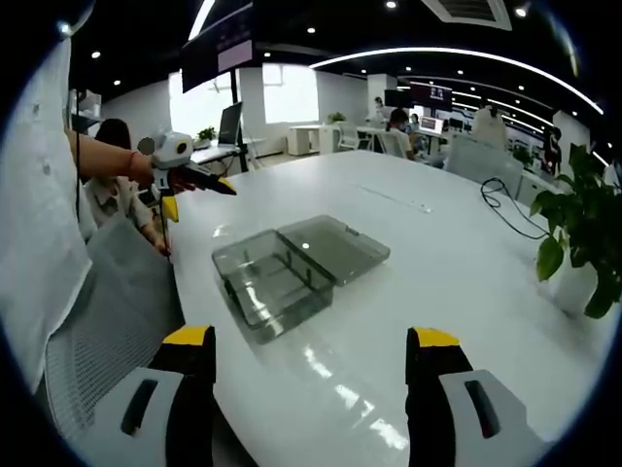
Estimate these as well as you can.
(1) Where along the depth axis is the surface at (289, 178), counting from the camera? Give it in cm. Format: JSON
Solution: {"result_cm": 74.5}
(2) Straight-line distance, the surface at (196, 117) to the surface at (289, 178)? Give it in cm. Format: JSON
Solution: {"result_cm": 455.6}
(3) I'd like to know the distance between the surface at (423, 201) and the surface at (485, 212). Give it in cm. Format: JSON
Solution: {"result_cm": 23.4}
